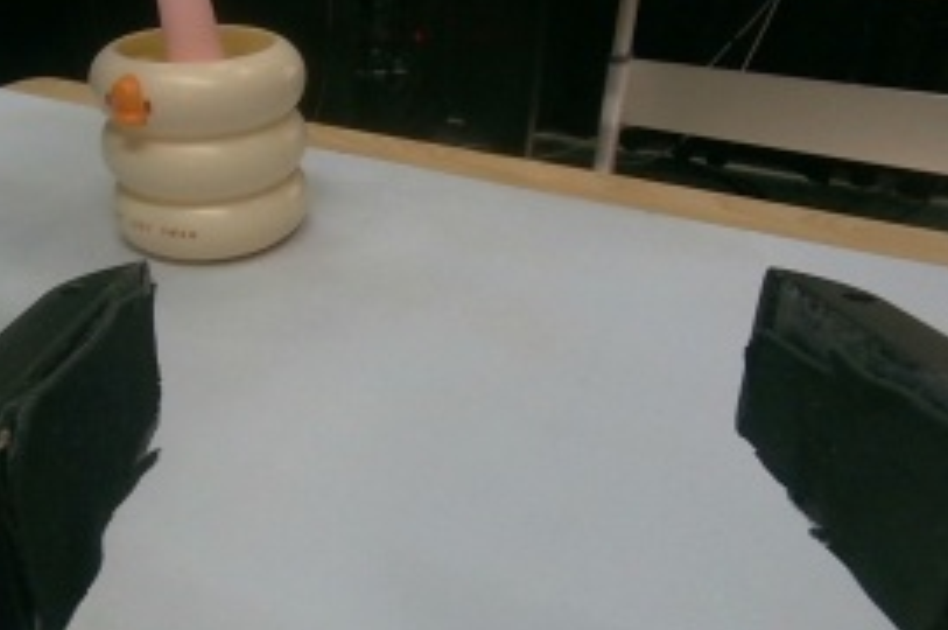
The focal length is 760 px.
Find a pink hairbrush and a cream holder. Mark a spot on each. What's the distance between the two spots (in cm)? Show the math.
Pink hairbrush: pixel (180, 12), depth: about 34.8 cm
Cream holder: pixel (208, 131), depth: about 34.2 cm
Gap across the image: about 5.8 cm
Depth gap = 34.8 - 34.2 = 0.6 cm
Distance = sqrt(gap across the image^2 + depth gap^2) = sqrt(5.8^2 + 0.6^2) = 5.8 cm
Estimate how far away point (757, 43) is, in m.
1.752
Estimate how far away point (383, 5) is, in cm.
203.6
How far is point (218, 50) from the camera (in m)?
0.365
